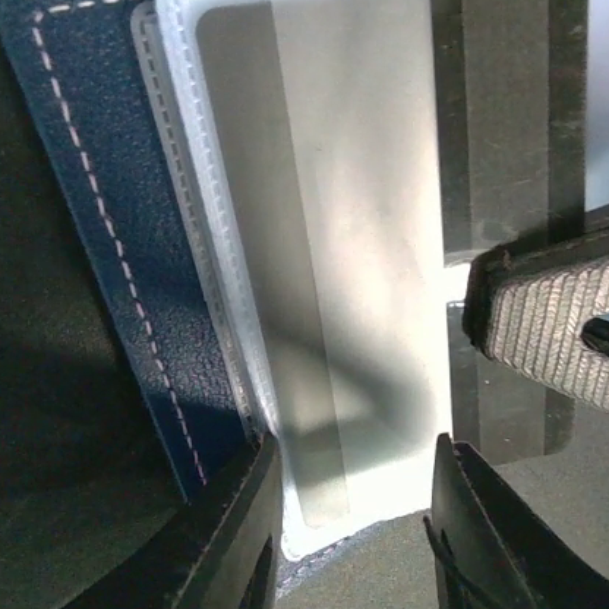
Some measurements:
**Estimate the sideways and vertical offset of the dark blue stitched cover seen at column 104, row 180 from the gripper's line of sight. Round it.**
0.03m to the left, then 0.05m up

